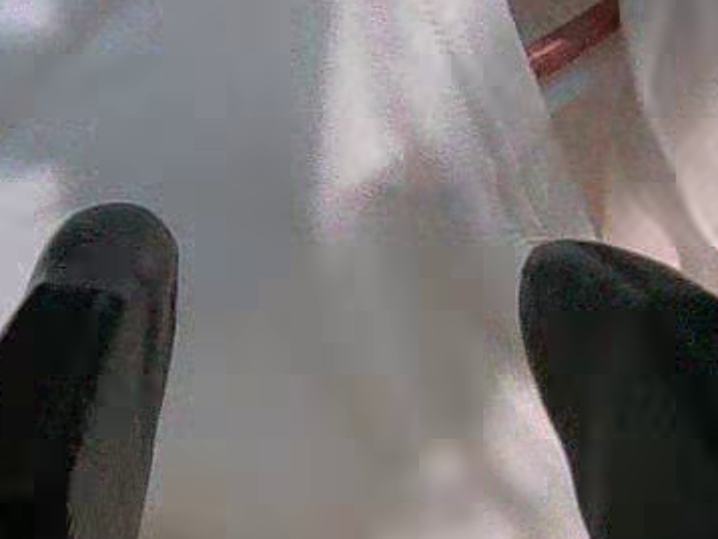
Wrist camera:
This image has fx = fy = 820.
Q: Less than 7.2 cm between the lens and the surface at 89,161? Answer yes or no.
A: No.
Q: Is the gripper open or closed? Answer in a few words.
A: It is open.
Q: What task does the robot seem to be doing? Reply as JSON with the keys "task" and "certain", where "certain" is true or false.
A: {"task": "possibly handling a pale, cloth-like or plastic-like material", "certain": false}
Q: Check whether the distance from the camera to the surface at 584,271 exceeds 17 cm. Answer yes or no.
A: No.
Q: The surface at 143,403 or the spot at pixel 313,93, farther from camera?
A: The spot at pixel 313,93.
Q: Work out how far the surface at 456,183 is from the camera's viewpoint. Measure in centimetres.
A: Roughly 17.3 cm.
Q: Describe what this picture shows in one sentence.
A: Two dark gripper fingers reach in from the lower corners in front of a blurry, pale grey and whitish surface that looks like fabric or plastic, with a reddish strip at the upper right.
